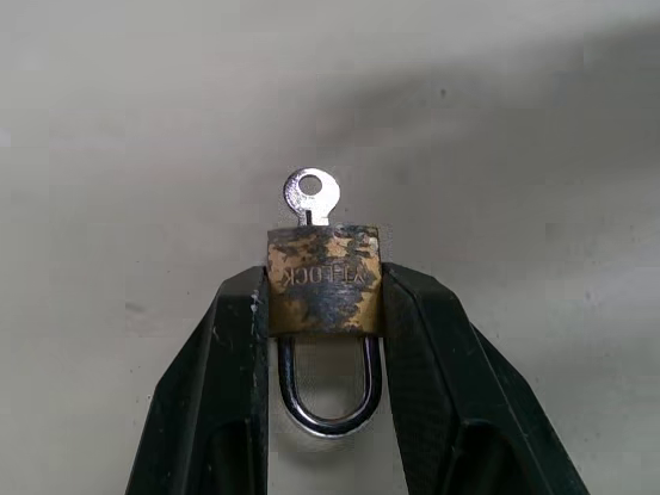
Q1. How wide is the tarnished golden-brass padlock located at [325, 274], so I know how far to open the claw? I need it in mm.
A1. 22 mm.

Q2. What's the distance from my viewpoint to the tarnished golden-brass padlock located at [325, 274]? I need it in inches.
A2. 3.6 in.

